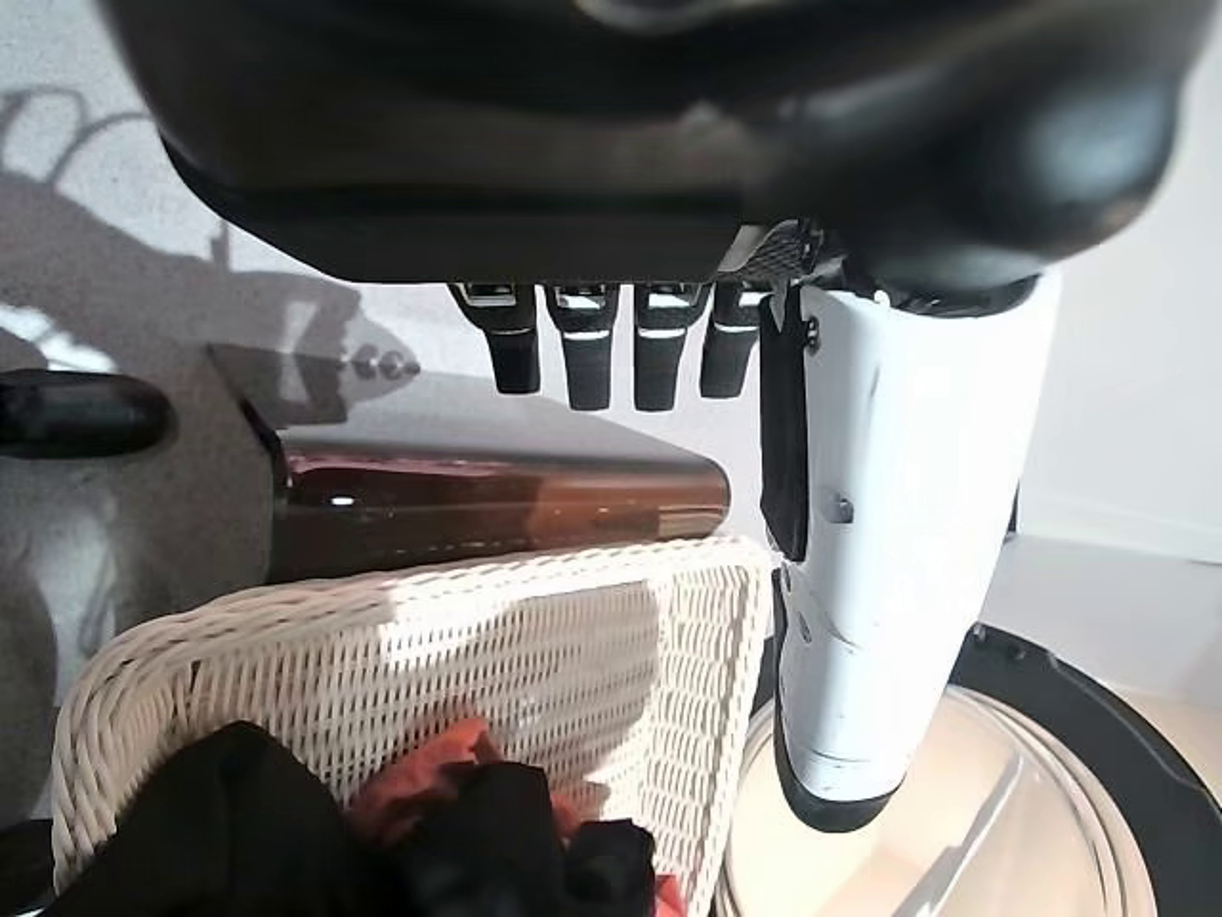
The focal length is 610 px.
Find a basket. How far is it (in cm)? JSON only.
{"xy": [608, 660], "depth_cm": 37.8}
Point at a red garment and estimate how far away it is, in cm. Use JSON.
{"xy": [417, 778], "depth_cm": 28.9}
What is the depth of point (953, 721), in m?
0.498
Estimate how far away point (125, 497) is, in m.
0.479
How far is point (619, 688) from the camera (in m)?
0.388
